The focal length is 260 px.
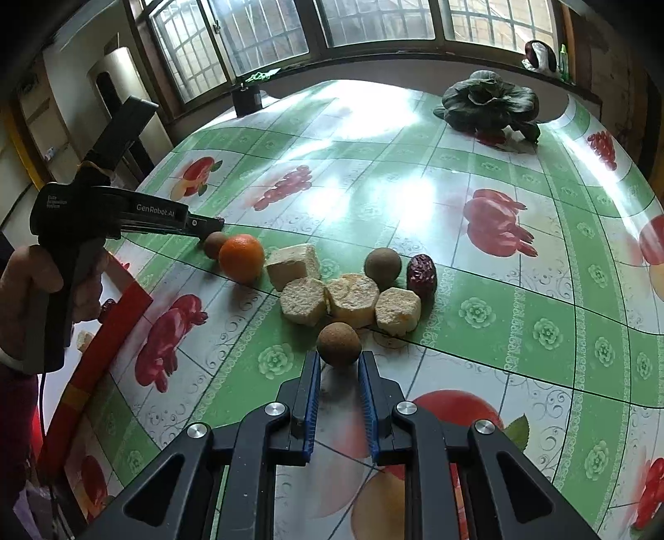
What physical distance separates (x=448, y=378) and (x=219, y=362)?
5.45 inches

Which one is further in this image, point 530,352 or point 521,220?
point 521,220

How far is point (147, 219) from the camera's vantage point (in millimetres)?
128

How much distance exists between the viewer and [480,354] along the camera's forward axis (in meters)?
0.12

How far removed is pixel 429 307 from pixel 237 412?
0.421 ft

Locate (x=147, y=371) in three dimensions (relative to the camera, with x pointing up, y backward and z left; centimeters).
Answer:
(-6.0, -15.8, 14.9)

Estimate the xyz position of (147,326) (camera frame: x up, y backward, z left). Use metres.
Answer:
(-0.028, -0.188, 0.172)

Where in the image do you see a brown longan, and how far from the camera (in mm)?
[338, 343], 119 mm

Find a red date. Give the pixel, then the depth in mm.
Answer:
(421, 270), 141 mm

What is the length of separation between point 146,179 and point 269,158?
0.28 metres

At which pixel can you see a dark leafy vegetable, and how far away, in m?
(490,104), 0.233 m

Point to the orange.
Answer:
(240, 258)

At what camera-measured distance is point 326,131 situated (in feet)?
1.10

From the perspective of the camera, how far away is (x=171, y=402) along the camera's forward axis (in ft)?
0.46

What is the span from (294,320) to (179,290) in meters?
0.14

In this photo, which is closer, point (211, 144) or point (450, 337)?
point (450, 337)

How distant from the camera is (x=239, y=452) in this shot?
0.06 m

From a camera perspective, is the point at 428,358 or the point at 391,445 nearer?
the point at 391,445

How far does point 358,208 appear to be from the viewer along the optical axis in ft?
0.69

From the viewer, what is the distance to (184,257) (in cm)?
23.5

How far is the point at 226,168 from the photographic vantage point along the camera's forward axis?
326mm
